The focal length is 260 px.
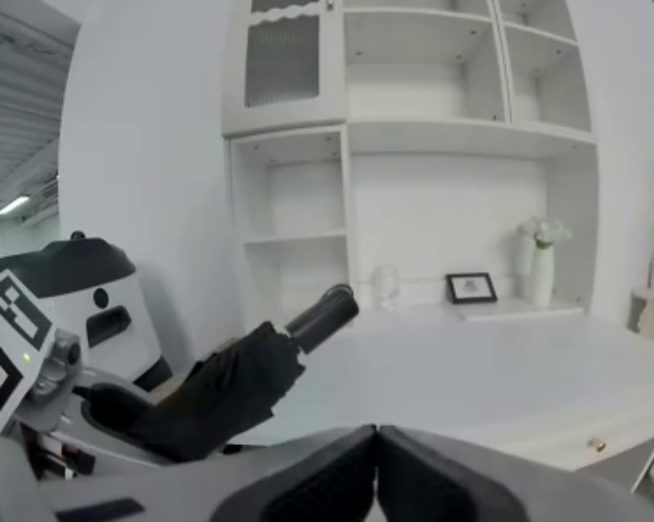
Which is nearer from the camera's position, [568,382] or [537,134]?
[568,382]

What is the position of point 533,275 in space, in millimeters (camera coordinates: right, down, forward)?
(620, 28, 650)

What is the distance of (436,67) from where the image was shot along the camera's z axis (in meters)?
0.744

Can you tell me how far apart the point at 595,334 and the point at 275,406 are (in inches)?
28.03

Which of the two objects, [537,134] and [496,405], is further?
[537,134]

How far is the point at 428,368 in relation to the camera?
417mm

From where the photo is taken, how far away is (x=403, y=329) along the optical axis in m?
0.617

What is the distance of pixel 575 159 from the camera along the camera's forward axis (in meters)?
0.569

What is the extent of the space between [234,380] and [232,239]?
20.23 inches

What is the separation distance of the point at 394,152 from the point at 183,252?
2.619ft

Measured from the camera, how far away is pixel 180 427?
166mm

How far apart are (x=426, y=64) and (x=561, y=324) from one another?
0.905m

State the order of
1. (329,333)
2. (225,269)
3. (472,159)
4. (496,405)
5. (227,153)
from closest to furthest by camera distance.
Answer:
(329,333)
(496,405)
(227,153)
(472,159)
(225,269)

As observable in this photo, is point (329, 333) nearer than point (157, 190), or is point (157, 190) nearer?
point (329, 333)

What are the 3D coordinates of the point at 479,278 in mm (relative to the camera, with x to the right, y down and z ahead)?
(494, 49, 772)

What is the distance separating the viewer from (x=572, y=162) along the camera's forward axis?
1.919 feet

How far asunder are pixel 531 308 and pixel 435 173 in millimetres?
520

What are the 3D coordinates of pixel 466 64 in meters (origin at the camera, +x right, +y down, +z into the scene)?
(0.413, -0.655, 0.689)

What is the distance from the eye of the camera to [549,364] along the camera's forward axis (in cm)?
34.6

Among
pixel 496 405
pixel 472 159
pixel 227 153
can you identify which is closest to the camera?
pixel 496 405

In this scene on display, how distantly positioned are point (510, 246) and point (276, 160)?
81.6 centimetres

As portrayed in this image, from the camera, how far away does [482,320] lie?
60.4cm

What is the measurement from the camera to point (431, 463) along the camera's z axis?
0.062 metres
